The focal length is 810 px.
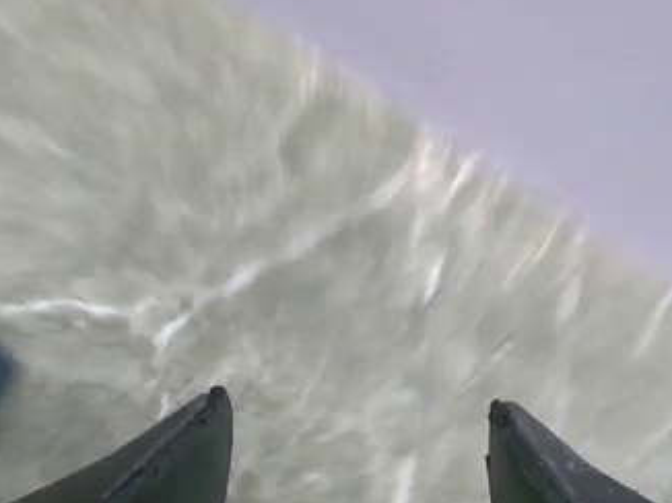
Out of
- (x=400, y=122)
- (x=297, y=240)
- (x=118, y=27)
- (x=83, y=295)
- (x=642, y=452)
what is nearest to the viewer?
(x=83, y=295)

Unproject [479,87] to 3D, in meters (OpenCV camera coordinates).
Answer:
(0.072, -0.082, 0.409)

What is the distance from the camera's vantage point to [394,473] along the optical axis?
16.30 inches

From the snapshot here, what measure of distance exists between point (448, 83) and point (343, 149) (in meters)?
0.063

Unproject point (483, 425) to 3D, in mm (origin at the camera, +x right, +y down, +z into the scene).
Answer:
(84, 99, 446)

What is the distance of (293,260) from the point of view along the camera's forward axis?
0.402 meters

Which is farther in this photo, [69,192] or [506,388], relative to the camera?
[506,388]

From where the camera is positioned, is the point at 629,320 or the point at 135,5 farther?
the point at 629,320

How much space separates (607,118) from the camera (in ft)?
1.299

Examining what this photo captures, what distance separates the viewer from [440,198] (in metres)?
0.452

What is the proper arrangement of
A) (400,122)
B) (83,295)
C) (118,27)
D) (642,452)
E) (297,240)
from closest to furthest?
(83,295) → (118,27) → (297,240) → (400,122) → (642,452)

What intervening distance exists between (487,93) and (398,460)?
19.4cm

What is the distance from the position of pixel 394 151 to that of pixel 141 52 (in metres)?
0.139

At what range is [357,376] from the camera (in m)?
0.411

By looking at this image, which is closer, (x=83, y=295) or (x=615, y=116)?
(x=83, y=295)

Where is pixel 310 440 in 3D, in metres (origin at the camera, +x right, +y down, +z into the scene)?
(-0.012, 0.093, 0.393)

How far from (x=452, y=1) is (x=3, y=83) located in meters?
0.192

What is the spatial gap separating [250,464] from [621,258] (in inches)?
11.21

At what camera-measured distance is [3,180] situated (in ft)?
1.120

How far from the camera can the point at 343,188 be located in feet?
1.384

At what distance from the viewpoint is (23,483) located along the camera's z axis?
0.328 meters

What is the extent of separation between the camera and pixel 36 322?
1.113 ft
